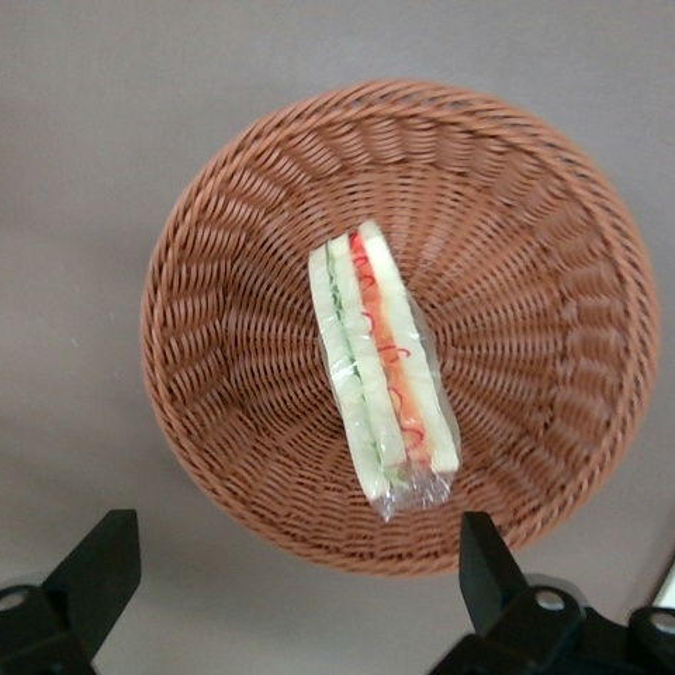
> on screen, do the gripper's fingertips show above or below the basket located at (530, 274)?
Below.
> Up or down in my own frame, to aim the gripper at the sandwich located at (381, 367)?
Up.
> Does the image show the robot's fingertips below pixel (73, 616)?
No.
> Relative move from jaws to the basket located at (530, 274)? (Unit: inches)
Right 5.0 inches / up 2.6 inches / forward 7.0 inches.
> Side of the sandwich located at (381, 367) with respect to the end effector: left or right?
Right.
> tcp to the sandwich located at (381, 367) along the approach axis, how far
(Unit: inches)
About 4.3 inches.
